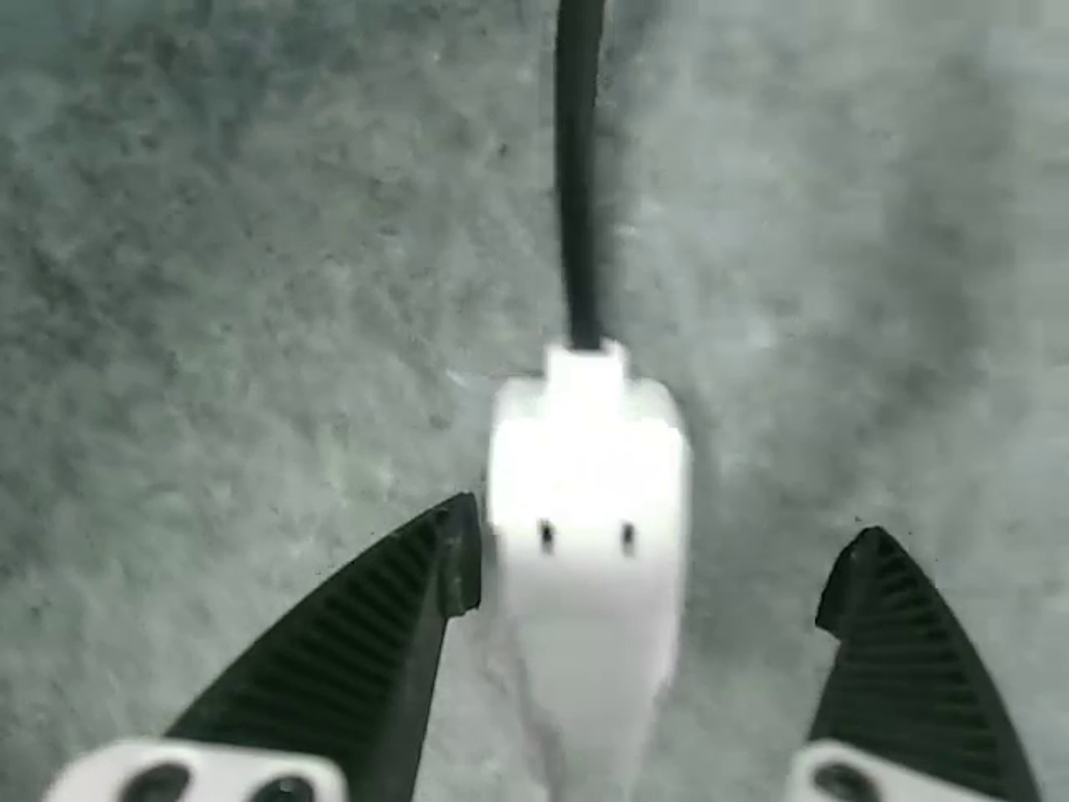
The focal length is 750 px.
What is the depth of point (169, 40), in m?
0.101
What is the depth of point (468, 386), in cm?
12.1
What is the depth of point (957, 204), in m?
0.108
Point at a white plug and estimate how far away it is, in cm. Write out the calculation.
Location: (588, 477)
Opposite edges: (496, 567), (685, 572)
Apparent size = sqrt((685 - 496)^2 + (572 - 567)^2) = 189 px
True size: about 2.8 cm
Depth = focal length * true size / apparent size = 750 * 2.8 / 189 = 11.1 cm
